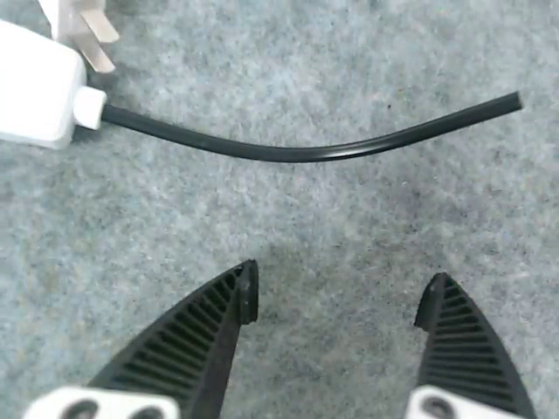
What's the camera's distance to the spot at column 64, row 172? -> The spot at column 64, row 172 sits about 12.5 cm away.
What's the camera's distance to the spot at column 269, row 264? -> The spot at column 269, row 264 sits about 13.6 cm away.
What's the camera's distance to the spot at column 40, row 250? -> The spot at column 40, row 250 sits about 12.2 cm away.
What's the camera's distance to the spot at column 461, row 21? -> The spot at column 461, row 21 sits about 15.6 cm away.
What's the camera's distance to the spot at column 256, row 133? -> The spot at column 256, row 133 sits about 13.8 cm away.
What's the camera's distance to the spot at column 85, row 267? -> The spot at column 85, row 267 sits about 12.5 cm away.
